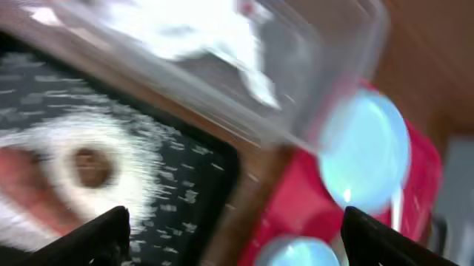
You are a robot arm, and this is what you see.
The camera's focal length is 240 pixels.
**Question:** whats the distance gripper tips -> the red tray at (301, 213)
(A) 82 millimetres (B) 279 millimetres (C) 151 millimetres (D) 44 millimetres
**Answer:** B

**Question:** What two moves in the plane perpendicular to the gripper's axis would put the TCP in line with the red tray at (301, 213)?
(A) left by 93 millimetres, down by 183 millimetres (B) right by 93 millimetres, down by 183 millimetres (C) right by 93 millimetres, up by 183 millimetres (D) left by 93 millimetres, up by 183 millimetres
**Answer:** B

